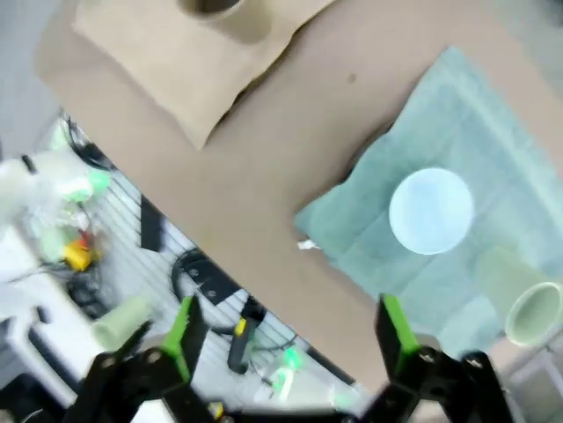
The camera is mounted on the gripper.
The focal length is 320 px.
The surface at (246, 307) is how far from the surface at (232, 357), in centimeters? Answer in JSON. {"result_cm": 14.3}
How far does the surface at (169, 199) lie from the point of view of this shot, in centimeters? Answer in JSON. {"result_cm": 50.4}
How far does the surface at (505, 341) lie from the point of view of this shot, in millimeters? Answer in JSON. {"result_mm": 462}
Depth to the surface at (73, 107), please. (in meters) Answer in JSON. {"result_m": 0.492}
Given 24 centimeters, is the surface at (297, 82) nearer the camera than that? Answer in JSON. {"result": false}
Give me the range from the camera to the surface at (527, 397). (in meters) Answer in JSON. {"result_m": 1.378}
